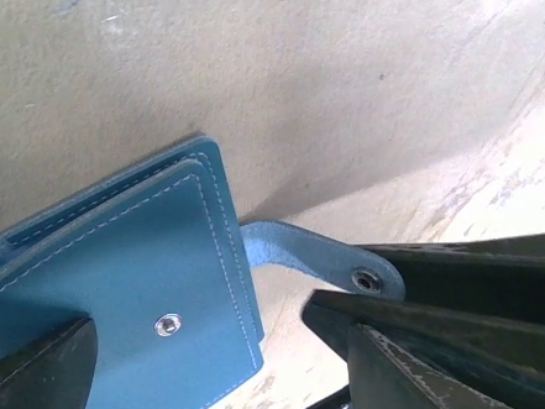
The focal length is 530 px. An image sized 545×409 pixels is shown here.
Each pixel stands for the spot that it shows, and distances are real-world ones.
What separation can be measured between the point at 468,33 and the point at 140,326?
0.146 m

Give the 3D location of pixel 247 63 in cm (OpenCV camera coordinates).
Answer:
(-0.7, -3.6, 14.0)

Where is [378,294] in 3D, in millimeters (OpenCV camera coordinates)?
(33, 28, 166)

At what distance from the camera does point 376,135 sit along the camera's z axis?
19.1 cm

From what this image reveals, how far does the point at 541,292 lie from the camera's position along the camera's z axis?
0.143 m

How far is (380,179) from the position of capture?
0.209 meters

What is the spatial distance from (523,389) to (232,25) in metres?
0.109

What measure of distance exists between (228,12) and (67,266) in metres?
0.073

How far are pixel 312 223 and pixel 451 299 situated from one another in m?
0.060

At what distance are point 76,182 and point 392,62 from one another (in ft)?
0.344

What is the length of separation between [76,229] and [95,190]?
0.012m

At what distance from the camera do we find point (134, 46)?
0.391ft

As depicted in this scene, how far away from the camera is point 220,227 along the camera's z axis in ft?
0.504

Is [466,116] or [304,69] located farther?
[466,116]

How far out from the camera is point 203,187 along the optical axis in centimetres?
14.3

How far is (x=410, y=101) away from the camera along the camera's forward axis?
192mm

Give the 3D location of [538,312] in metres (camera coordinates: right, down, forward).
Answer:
(0.072, 0.030, 0.146)

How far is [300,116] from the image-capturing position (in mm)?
163

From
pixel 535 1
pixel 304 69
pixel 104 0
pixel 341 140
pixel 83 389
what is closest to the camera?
pixel 104 0

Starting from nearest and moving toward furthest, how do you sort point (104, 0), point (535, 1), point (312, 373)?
point (104, 0), point (535, 1), point (312, 373)

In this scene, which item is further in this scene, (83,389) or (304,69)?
(304,69)

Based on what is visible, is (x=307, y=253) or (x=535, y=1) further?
(x=535, y=1)

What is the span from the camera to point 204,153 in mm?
142
